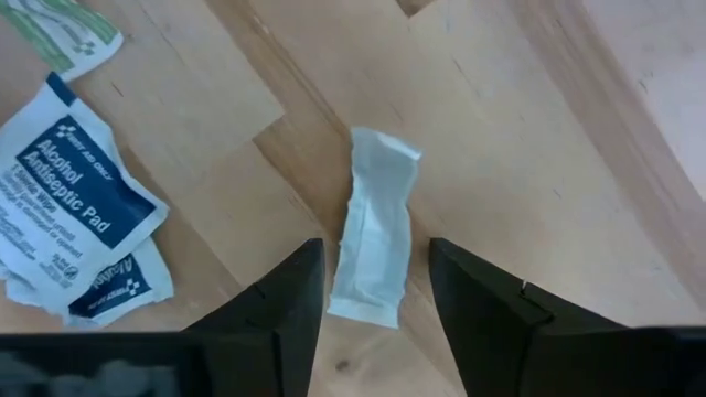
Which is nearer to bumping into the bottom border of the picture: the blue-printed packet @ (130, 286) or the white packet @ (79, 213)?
the blue-printed packet

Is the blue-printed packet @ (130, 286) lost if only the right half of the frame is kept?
yes

